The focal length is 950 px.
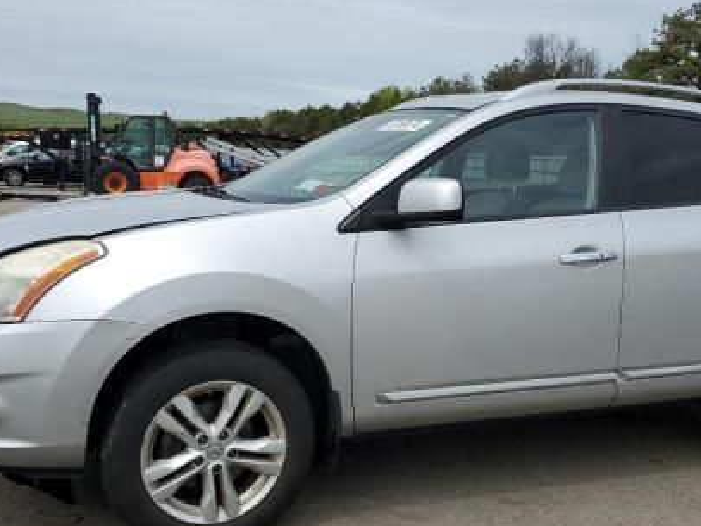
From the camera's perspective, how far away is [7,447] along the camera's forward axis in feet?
10.5

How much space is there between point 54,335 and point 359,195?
4.00 ft

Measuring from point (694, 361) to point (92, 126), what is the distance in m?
21.5

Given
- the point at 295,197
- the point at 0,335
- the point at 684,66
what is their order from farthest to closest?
the point at 684,66 → the point at 295,197 → the point at 0,335

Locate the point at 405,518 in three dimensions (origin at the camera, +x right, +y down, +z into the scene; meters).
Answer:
(0.22, 1.02, 3.76)

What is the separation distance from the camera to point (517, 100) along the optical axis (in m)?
4.06

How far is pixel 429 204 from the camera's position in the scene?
348cm

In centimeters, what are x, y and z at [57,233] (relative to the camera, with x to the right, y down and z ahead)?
(-104, -10, 346)

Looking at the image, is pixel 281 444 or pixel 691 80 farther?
pixel 691 80

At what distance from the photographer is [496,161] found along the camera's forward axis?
13.0 feet

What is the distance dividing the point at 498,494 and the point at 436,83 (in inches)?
2794

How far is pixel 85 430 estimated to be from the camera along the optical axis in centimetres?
325

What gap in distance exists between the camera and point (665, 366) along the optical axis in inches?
161

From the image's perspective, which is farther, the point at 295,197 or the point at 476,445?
the point at 476,445

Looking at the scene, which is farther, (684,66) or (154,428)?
(684,66)

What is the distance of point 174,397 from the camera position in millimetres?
3314

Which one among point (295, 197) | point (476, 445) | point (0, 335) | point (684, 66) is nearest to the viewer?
point (0, 335)

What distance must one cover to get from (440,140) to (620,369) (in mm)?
1249

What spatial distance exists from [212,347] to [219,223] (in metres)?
0.45

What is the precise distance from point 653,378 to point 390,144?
153 cm

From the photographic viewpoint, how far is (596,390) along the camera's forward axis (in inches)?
157

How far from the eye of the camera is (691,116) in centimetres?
441

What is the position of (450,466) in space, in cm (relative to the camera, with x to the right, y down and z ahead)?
(46, 95, 439)
